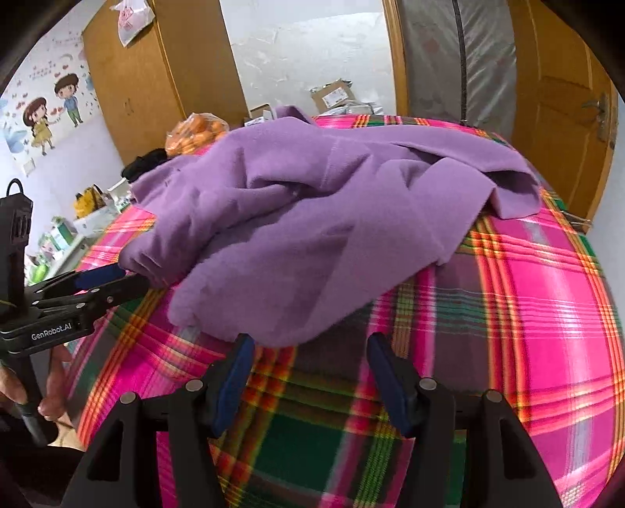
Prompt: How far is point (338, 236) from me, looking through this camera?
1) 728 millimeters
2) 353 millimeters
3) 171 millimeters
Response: 3) 171 millimeters

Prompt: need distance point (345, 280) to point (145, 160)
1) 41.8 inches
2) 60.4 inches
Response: 1) 41.8 inches

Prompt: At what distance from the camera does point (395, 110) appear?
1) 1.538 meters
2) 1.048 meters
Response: 2) 1.048 meters

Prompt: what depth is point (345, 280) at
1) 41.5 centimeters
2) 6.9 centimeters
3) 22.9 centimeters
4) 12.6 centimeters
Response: 4) 12.6 centimeters

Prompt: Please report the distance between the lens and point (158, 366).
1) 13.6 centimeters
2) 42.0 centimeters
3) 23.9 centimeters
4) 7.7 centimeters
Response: 1) 13.6 centimeters

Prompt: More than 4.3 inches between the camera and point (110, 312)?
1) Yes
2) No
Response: 1) Yes

